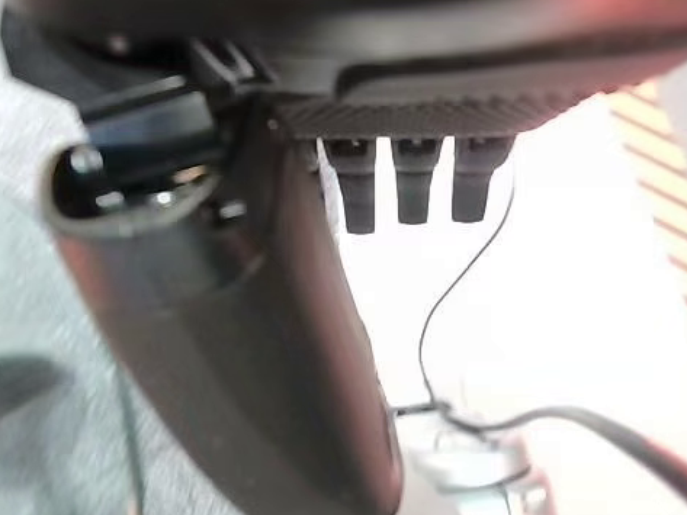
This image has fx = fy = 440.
Pixel (355,219) has a depth from the camera of 157 mm.
The camera is separated from pixel (218,331) by 52 mm.
Looking through the camera, pixel (310,492) is about 69 mm away.
The scene depth at pixel (466,212) is 151 mm.
A string stretched from pixel (466,212) to pixel (218,331) would measure 118 mm.
